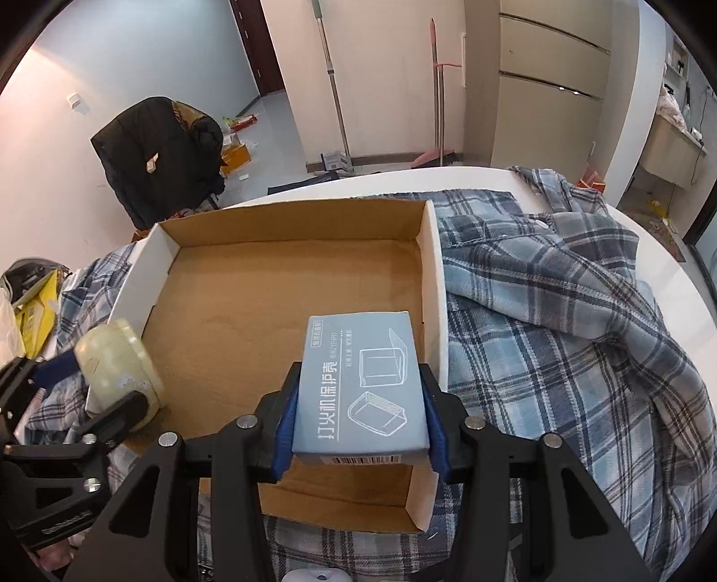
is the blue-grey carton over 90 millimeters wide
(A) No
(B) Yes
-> (A)
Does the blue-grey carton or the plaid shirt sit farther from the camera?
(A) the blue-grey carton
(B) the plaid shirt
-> (B)
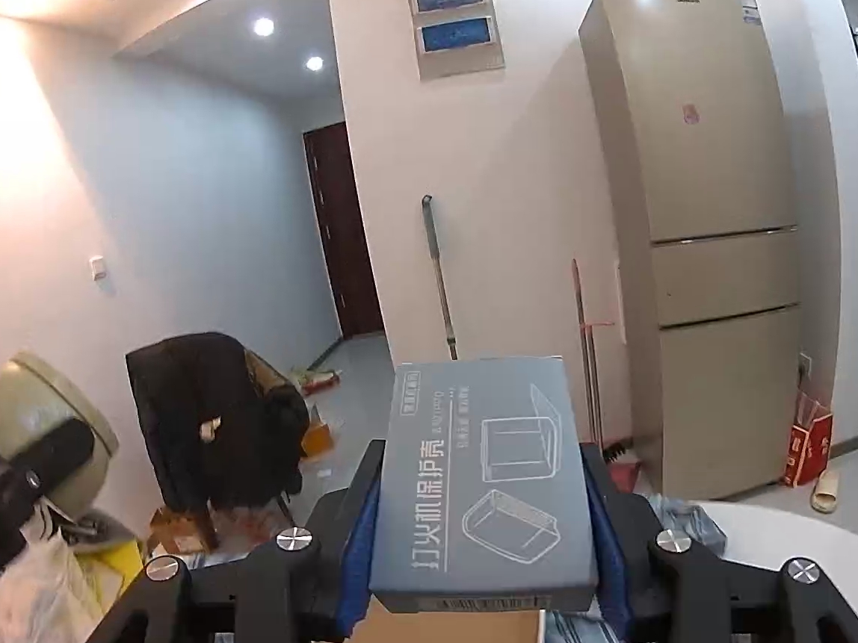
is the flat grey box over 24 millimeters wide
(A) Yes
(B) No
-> (A)
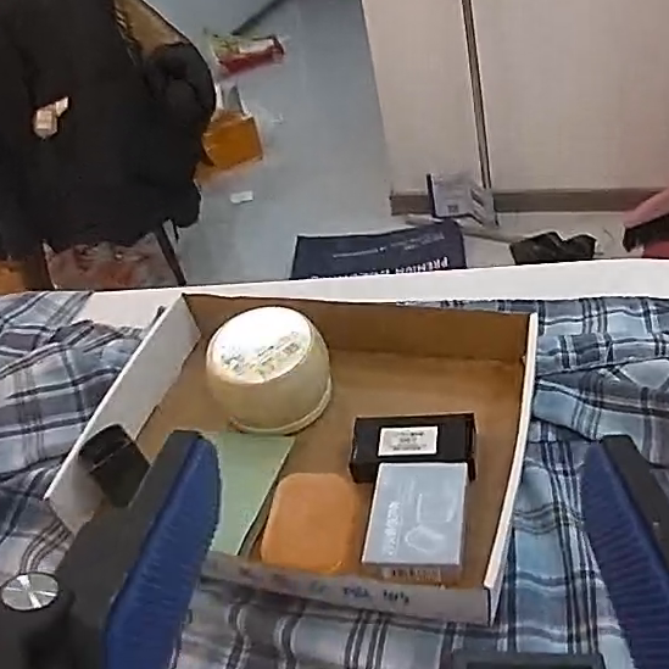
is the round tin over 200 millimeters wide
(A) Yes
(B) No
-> (B)
